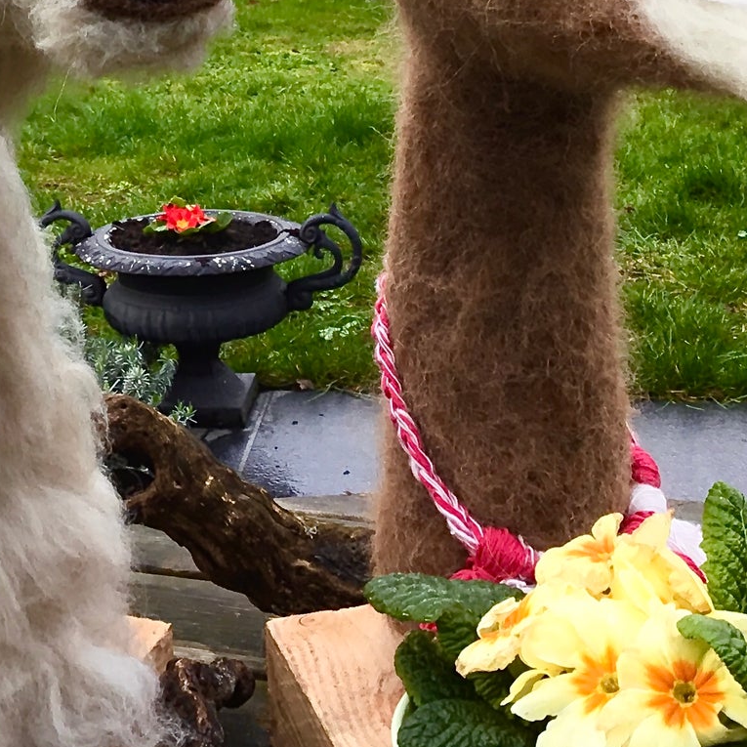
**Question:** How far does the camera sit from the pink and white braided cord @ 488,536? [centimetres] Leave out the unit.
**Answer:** 80.7

